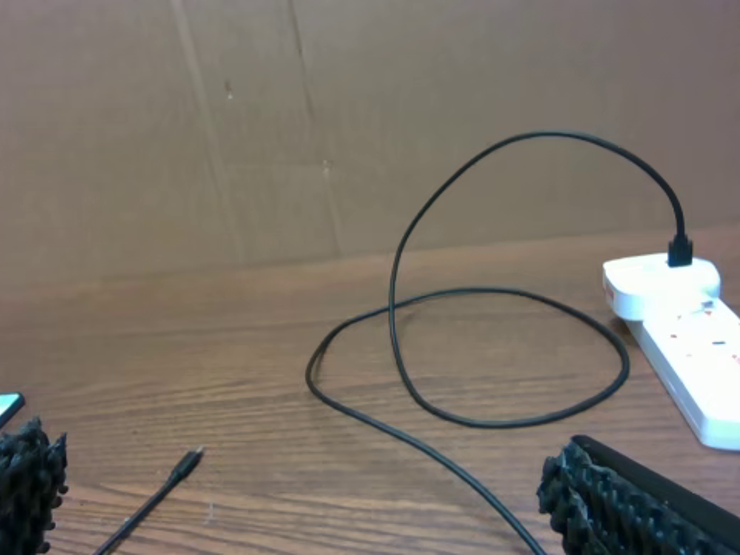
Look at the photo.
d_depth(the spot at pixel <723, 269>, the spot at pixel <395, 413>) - 111mm
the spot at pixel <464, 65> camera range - 544mm
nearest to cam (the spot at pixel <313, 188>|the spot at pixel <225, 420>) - The spot at pixel <225, 420>
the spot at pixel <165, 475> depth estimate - 349mm
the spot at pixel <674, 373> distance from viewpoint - 346mm
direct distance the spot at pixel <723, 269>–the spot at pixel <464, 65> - 315mm
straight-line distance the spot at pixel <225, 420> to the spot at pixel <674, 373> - 322mm
